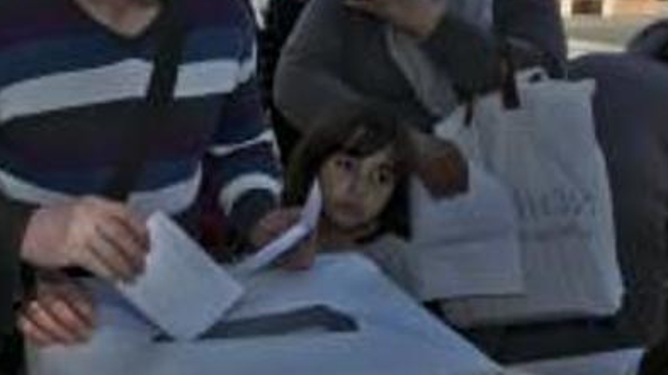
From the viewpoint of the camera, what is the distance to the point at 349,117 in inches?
85.7

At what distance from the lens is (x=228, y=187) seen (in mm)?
1935

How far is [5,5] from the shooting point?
1.71m

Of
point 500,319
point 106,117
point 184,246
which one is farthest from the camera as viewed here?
point 500,319

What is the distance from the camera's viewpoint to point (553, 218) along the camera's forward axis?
2203 millimetres

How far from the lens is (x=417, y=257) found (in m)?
2.05

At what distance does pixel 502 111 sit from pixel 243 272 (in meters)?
0.90

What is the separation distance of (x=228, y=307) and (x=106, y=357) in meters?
0.15

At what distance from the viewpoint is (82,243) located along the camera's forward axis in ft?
4.07

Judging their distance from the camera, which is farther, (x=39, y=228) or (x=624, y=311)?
(x=624, y=311)

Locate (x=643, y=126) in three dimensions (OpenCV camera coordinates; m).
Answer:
(0.62, -0.12, 2.51)

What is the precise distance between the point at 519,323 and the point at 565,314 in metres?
0.09

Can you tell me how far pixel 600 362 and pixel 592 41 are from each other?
1839 cm

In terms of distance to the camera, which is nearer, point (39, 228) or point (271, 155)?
point (39, 228)

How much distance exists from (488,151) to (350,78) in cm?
41

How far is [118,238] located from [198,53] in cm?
64

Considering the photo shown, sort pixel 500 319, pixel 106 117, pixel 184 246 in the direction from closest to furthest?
pixel 184 246 < pixel 106 117 < pixel 500 319

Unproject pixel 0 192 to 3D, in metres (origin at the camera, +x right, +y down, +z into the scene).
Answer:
(-0.49, 0.01, 1.73)

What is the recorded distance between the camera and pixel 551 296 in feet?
7.21

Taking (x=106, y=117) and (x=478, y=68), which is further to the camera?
(x=478, y=68)

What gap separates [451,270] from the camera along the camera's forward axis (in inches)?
80.7

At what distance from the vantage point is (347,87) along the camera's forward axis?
2.41 meters

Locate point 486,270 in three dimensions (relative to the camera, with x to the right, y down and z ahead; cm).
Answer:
(25, 14, 206)
